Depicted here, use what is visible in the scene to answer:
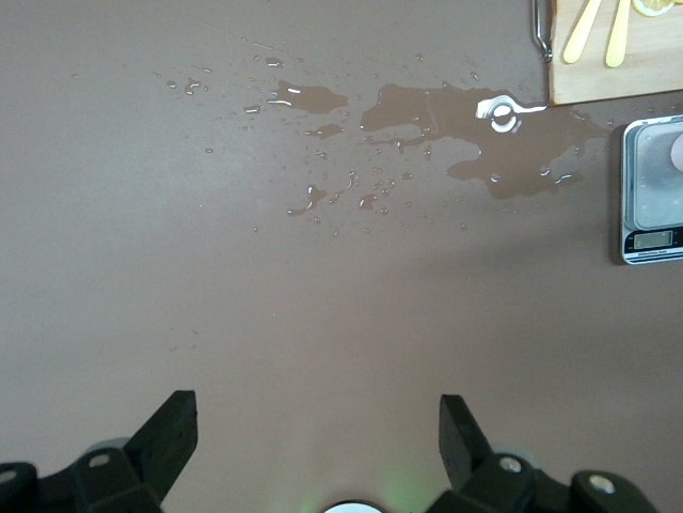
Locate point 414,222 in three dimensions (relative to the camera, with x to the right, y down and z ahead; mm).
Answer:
(103, -56, 610)

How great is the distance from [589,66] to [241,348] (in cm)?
64.0

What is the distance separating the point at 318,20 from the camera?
0.553 m

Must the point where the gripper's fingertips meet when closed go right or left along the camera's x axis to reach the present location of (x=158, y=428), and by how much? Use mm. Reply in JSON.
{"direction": "left", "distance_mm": 45}

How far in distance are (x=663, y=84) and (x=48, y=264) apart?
0.917 m

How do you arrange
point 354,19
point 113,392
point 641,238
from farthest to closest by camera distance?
point 113,392, point 641,238, point 354,19

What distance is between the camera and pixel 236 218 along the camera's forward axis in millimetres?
608

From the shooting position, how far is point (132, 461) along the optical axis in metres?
0.112

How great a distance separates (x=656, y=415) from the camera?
0.676 m

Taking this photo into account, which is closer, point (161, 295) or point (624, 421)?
point (161, 295)

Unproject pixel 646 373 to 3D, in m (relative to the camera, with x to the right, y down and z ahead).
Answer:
(0.486, 0.181, 0.661)

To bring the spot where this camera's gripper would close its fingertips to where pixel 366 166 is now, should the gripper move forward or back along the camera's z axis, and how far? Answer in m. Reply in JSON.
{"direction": "forward", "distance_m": 0.429}

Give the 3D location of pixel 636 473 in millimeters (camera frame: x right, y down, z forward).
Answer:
(495, 361, 697)

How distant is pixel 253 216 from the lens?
23.93 inches

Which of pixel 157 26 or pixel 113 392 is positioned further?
pixel 113 392

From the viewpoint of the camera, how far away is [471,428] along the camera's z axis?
123mm

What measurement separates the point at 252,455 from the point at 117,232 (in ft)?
1.374

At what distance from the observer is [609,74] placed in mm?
552

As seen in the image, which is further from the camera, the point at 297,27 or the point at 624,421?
the point at 624,421

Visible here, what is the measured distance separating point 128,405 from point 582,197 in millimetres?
778

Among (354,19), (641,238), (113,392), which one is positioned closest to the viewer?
(354,19)

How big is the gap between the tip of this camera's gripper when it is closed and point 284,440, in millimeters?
578

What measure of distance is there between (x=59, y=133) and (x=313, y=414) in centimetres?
56.5

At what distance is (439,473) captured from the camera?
697 mm

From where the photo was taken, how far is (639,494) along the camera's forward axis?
0.094 metres

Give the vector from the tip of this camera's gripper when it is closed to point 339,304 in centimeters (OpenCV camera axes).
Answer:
(0.3, 0.4, 47.1)

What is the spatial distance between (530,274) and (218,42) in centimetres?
55.9
